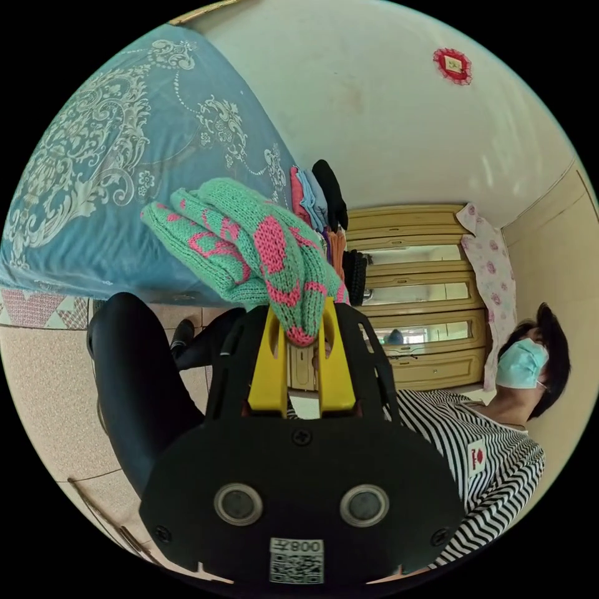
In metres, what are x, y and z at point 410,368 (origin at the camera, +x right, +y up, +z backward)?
(1.119, -0.653, -1.505)

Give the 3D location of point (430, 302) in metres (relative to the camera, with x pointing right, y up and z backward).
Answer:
(1.279, 0.012, -1.455)

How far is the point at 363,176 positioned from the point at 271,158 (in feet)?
3.062

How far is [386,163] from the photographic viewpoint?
1.054 m

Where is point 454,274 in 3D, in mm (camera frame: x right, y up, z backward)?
(1560, 303, -1353)

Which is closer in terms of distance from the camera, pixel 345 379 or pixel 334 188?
pixel 345 379

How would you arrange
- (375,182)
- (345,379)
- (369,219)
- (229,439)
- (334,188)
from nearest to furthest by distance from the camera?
(229,439) → (345,379) → (334,188) → (375,182) → (369,219)

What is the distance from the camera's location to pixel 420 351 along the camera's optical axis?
4.834 ft

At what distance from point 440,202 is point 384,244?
91.6cm

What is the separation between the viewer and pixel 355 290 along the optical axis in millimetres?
1250

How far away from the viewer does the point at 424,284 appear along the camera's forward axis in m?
1.478

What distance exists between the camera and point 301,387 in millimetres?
1824

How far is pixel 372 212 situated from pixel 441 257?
34.53 inches

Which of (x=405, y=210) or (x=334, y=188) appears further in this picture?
(x=405, y=210)

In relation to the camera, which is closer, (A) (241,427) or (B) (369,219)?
(A) (241,427)

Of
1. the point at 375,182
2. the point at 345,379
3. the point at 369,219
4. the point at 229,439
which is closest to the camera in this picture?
the point at 229,439

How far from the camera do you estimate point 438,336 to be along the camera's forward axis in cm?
141.6

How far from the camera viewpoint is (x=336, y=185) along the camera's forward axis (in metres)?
0.935

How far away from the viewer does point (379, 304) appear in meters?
1.644

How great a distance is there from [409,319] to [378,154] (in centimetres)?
149.8

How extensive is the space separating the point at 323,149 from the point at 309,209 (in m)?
0.575

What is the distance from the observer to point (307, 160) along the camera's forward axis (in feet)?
3.541

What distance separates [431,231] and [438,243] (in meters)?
0.146
